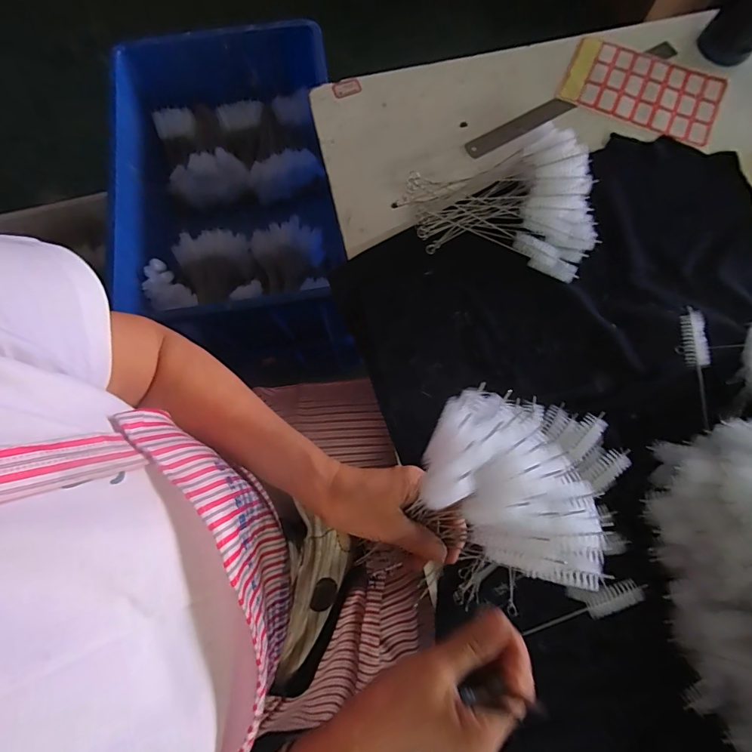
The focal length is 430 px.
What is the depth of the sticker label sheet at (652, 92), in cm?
56.4
